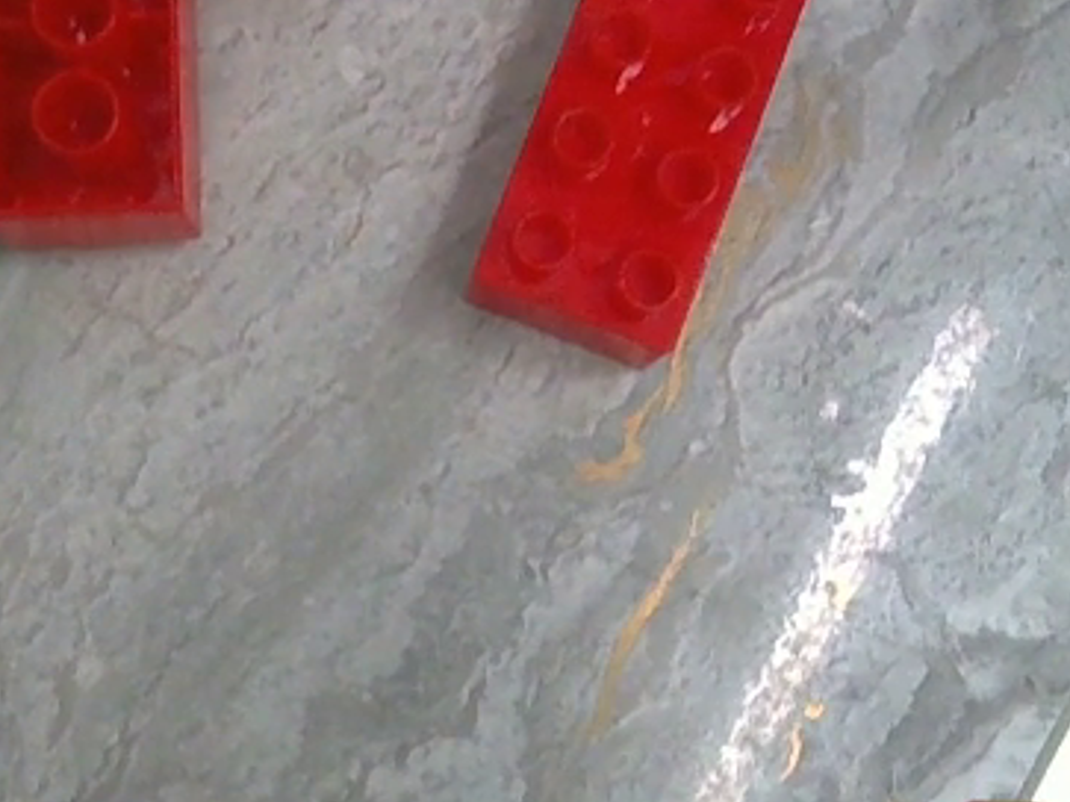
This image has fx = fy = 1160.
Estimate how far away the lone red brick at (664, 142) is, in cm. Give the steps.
Actual size ≈ 3.1 cm
Edges: (544, 97), (740, 171)
Size in the image = √((740 − 544)² + (171 − 97)²) = 210 px
Distance from the camera = focal length × actual size ÷ size in the image = 1160 × 3.1 ÷ 210 = 17.1 cm
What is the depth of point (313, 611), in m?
0.18
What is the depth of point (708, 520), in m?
0.18
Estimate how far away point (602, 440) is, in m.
0.19
